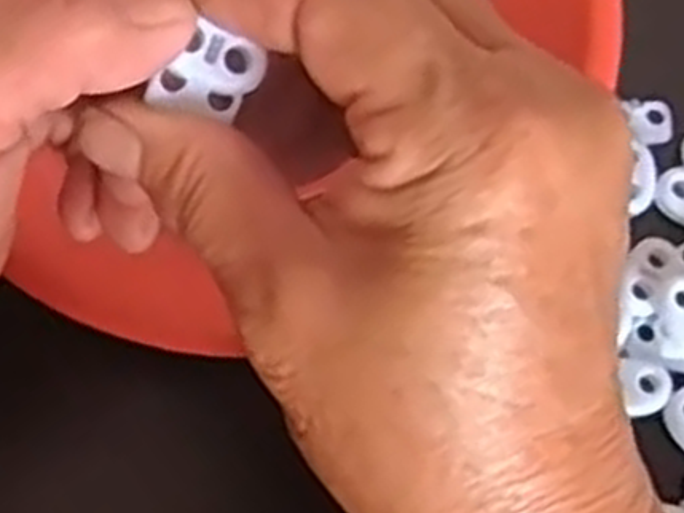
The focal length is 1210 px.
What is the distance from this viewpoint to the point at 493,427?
207mm

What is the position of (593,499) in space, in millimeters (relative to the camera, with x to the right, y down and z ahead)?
(43, 43, 217)

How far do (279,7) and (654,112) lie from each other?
17.2 centimetres

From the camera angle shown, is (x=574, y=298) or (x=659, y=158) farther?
(x=659, y=158)

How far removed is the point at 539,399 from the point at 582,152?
41 mm

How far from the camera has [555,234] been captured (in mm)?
205

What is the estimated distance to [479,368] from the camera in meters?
0.203

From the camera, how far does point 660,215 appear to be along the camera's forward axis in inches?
13.62

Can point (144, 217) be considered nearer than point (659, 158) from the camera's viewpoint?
Yes

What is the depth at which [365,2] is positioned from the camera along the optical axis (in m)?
0.207

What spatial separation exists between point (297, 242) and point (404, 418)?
0.036 m

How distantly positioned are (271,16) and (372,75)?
0.025m

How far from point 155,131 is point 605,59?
0.497 feet

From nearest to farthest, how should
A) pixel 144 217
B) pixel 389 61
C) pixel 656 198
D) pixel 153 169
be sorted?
pixel 389 61
pixel 153 169
pixel 144 217
pixel 656 198

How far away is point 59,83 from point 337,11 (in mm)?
51

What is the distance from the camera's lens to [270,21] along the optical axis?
21.8 centimetres

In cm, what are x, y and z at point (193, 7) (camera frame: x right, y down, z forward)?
(-2.8, -4.7, 22.8)

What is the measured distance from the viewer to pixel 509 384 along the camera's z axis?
0.205 m

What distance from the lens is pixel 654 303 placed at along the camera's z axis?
33.5 centimetres

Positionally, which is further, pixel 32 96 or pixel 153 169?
pixel 153 169

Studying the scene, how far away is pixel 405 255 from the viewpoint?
20.2cm

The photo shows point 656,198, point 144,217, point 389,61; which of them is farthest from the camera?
point 656,198

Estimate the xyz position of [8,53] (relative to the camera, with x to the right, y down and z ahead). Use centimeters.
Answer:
(-5.8, -3.5, 20.6)
